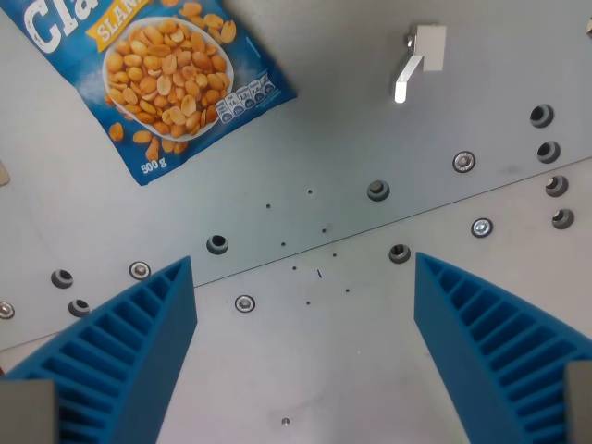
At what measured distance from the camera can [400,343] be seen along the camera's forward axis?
0.523 m

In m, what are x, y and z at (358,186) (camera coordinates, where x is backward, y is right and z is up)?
(-0.452, 0.048, 0.034)

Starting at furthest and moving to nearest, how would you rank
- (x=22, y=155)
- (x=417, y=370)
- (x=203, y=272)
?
1. (x=417, y=370)
2. (x=203, y=272)
3. (x=22, y=155)

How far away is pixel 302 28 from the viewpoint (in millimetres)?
398

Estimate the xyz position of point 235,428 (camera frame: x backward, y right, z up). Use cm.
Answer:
(-56.4, -6.4, -20.2)

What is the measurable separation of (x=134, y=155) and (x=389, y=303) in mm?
253

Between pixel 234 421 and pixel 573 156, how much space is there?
392 millimetres

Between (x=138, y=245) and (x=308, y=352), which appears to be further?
(x=308, y=352)

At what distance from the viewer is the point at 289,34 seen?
1.312ft

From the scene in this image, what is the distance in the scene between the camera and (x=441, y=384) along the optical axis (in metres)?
0.545

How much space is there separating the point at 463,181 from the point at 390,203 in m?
0.060

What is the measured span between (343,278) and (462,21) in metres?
0.225

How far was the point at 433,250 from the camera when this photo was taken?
0.480 metres

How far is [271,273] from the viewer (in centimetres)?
48.7

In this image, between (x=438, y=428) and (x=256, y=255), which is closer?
(x=256, y=255)

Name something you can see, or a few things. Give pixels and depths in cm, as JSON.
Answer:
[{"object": "small white bracket", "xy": [422, 55], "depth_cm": 39.0}, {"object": "grey desk", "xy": [305, 370], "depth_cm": 53.4}, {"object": "bolts", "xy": [244, 302], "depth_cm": 50.0}]

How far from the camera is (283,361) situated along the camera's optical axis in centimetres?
52.9

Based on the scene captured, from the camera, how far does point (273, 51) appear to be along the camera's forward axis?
1.328 feet
